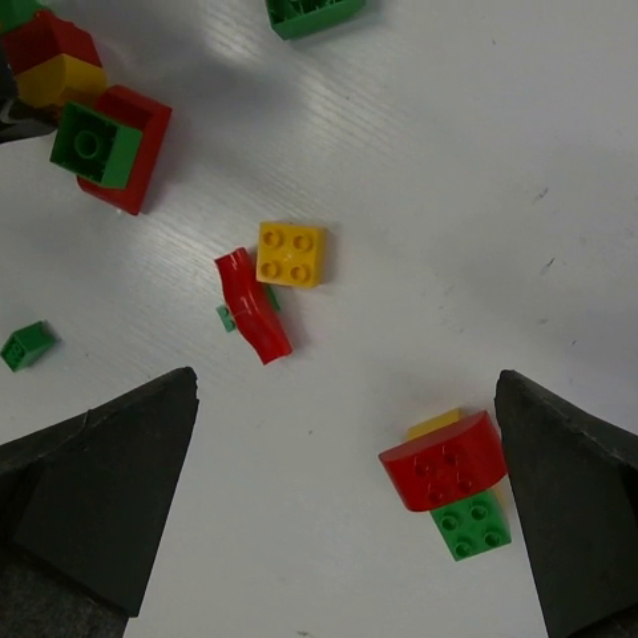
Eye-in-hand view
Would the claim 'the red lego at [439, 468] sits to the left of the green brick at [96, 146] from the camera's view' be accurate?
No
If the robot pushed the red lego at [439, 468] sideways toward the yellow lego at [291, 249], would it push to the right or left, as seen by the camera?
Left
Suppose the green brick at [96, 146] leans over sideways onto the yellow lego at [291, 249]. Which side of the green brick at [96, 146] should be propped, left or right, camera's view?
Right
